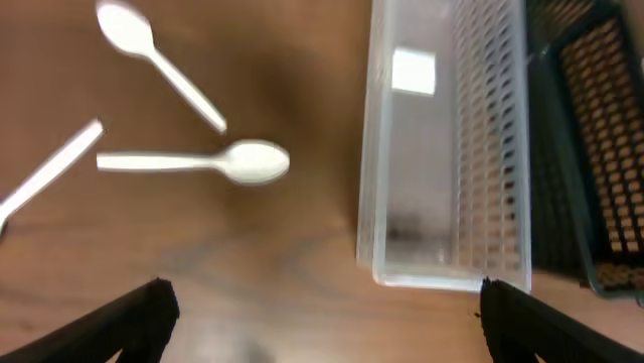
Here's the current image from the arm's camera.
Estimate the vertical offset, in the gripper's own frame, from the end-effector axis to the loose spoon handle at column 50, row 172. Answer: down 4.2 cm
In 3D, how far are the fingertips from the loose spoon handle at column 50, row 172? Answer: 29.6 cm
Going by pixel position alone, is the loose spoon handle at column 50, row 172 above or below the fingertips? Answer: above
